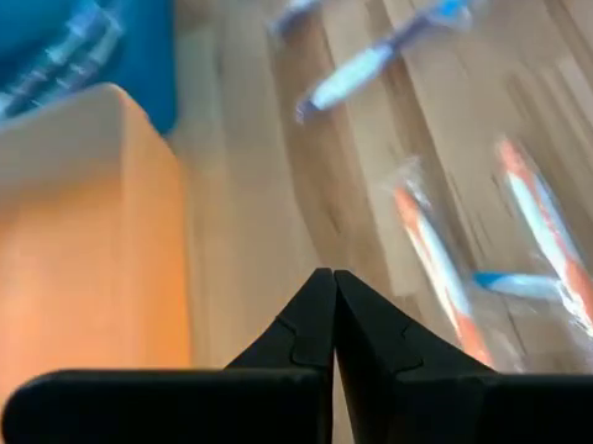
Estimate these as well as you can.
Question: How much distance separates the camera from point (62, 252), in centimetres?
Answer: Maybe 29.4 cm.

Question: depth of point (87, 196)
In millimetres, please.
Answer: 304 mm from the camera.

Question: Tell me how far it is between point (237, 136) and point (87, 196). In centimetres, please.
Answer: I'd say 12.7 cm.

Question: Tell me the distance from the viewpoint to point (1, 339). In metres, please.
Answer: Approximately 0.282 m.

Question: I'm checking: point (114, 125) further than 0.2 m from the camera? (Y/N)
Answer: Y.

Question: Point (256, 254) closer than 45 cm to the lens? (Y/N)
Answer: Y.

